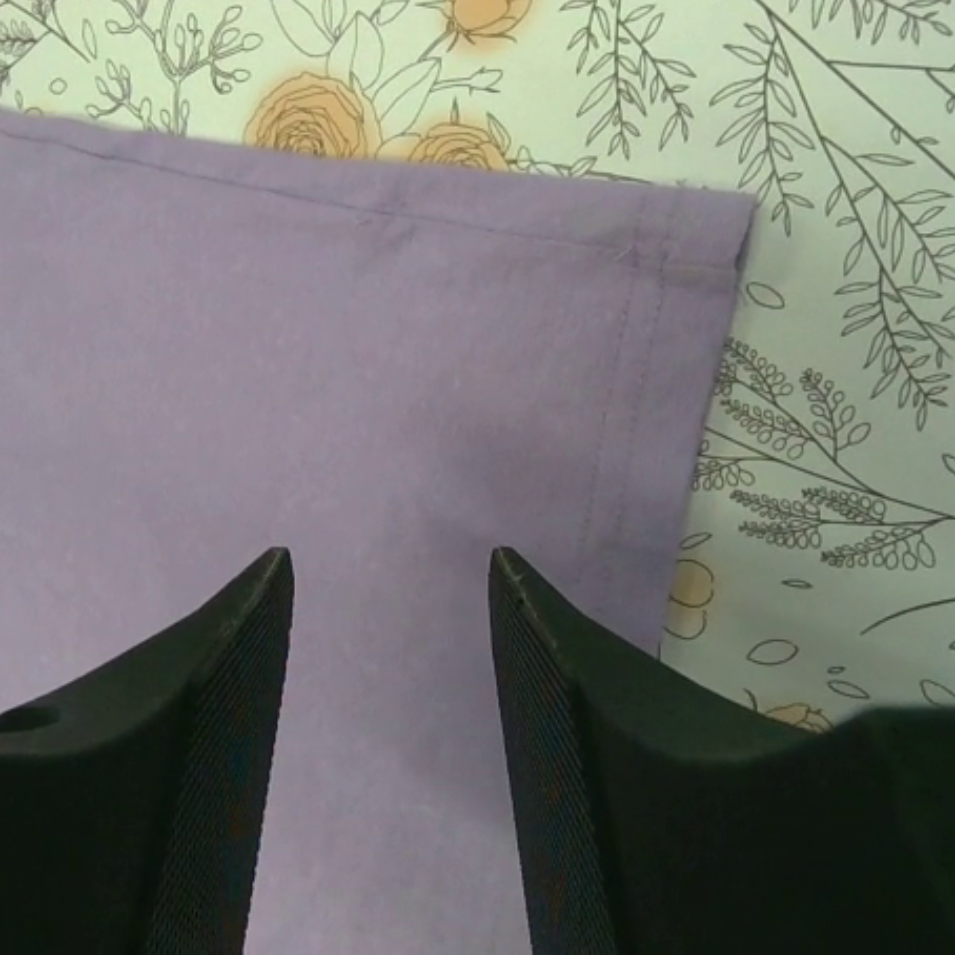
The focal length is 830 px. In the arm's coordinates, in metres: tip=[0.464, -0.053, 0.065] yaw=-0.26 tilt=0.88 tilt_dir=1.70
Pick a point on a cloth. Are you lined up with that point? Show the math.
Cloth: at (55, 367)
Where the gripper would land, going straight down: (481, 525)
Gap right in the picture ≈ -0.137 m
Gap up in the picture ≈ 0.039 m
Picture right, in the arm's axes = (cos(yaw), sin(yaw)) = (cos(-0.26), sin(-0.26)) = (0.966, -0.257)
Picture up, in the arm's axes = (-sin(yaw), cos(yaw)) = (0.257, 0.966)
Move = gap right · picture right + gap up · picture up = -0.137 · (0.966, -0.257) + 0.039 · (0.257, 0.966) = (-0.122, 0.073) m
Goal = tip + move = (0.464, -0.053) + (-0.122, 0.073) = (0.342, 0.020) m
Distance to move = √((-0.122)² + 0.073²) = 0.142 m
Lined up (within 0.02 m)? 0.142 ≥ 0.02, so no
